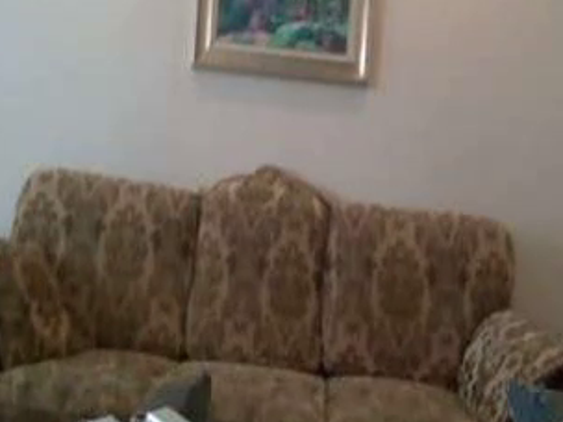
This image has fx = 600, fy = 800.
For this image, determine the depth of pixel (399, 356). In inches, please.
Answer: 92.1 inches.
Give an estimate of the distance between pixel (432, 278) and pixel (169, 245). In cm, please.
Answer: 106.9 centimeters.
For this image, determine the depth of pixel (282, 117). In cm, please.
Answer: 278.8 centimeters.
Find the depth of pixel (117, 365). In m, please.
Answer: 2.169 meters.
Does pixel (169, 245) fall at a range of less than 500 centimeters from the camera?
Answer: Yep.
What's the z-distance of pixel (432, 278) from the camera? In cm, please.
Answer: 238.0 centimeters.
